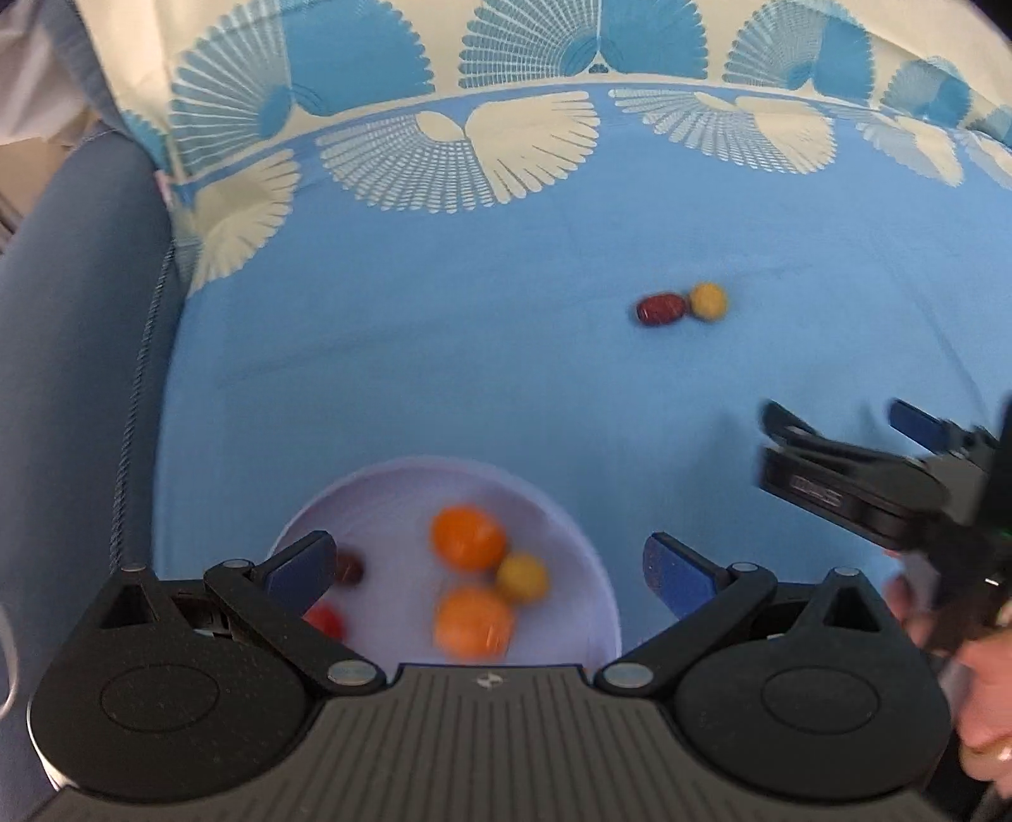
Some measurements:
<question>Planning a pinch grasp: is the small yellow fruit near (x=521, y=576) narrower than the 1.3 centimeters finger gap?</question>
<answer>no</answer>
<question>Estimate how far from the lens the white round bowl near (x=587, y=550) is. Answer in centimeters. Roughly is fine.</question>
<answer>I'd estimate 22 centimeters.</answer>
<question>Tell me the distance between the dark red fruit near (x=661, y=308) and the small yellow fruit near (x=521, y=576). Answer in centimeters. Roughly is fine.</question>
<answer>About 19 centimeters apart.</answer>
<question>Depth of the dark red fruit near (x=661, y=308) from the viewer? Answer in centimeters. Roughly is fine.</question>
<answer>Its depth is about 29 centimeters.</answer>
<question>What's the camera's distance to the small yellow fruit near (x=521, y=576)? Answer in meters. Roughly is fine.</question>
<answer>Depth: 0.22 meters.</answer>
